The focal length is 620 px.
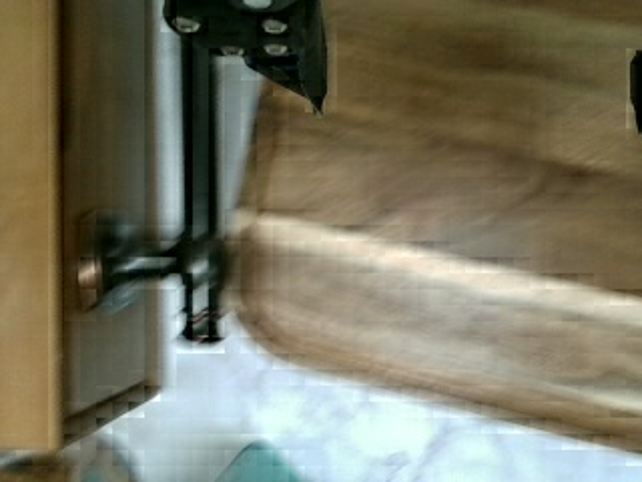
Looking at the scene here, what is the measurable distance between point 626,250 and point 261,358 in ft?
0.76

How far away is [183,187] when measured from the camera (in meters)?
0.32

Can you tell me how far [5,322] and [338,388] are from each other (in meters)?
0.19

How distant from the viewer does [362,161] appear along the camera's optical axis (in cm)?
37.2

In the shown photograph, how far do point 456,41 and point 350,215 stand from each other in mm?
123

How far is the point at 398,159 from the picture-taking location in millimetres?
370

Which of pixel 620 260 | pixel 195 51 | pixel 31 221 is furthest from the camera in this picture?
pixel 620 260

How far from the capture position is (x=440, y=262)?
36.6 cm

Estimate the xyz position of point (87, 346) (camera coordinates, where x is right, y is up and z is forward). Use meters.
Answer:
(-0.111, -0.050, 0.302)

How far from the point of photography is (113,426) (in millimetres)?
402

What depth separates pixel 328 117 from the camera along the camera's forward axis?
0.38m

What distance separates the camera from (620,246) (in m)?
0.36

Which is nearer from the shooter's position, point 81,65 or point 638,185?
point 81,65

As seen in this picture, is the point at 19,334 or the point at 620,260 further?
the point at 620,260

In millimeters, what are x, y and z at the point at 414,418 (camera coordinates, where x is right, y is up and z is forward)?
(58, -110, 384)

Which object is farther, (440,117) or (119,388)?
(440,117)

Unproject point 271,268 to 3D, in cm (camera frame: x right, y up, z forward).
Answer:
(-3.0, -1.6, 37.8)

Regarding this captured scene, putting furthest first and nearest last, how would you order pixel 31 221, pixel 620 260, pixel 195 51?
pixel 620 260, pixel 195 51, pixel 31 221

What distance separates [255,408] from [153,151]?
0.17 metres

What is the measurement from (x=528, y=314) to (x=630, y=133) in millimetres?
124

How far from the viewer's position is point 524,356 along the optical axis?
365 mm

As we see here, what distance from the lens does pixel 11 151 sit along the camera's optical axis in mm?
278

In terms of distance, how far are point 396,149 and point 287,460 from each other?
20.5 cm
